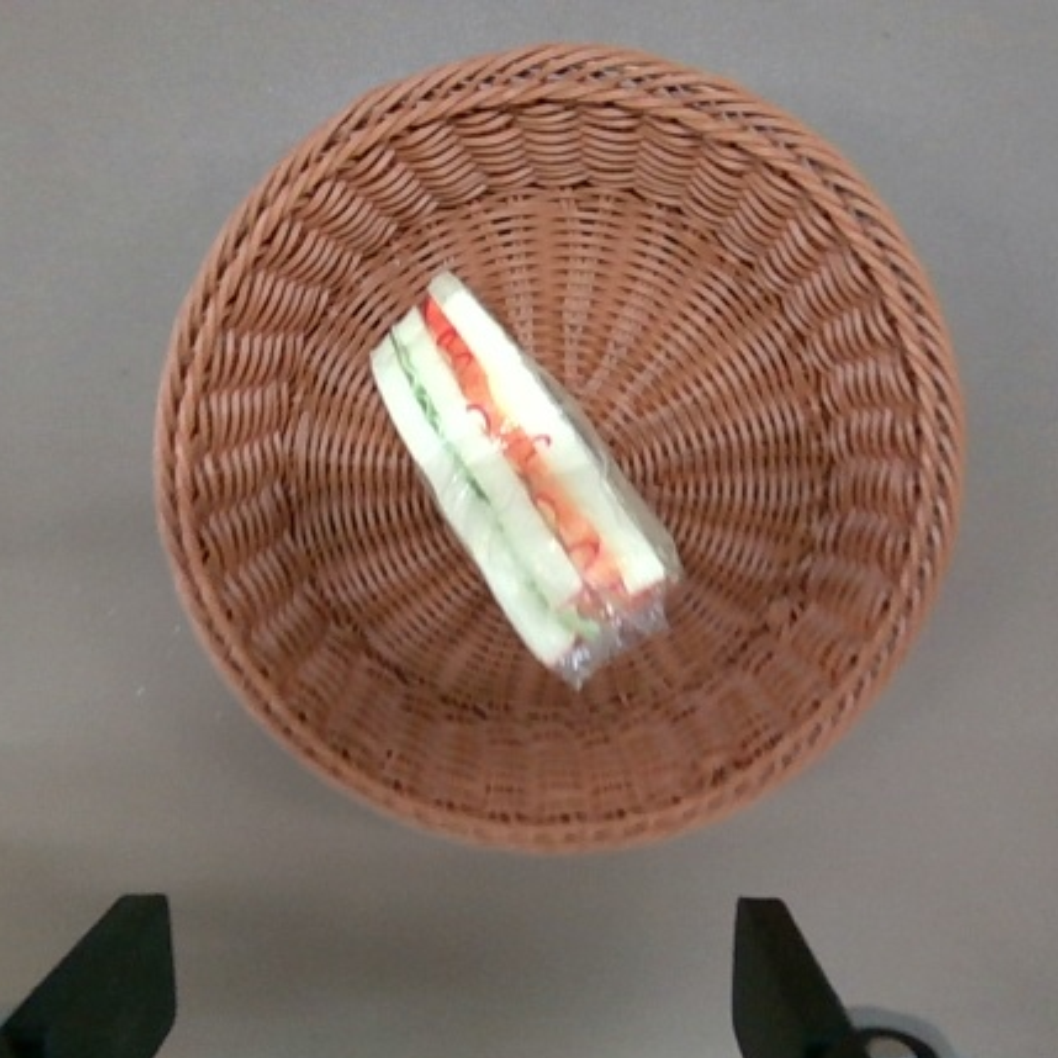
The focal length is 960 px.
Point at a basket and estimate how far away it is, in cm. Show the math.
Pixel: (797, 368)
Opposite edges: (301, 754), (817, 141)
Size in pixels = √((817 − 301)² + (754 − 141)²) = 801 px
True size ≈ 28.7 cm
Distance from the camera = focal length × true size / size in pixels = 960 × 28.7 / 801 = 34.4 cm
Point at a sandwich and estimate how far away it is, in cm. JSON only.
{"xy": [519, 482], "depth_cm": 30.1}
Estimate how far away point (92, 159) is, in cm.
36.1
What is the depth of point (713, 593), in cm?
40.0
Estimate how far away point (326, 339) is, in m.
0.371
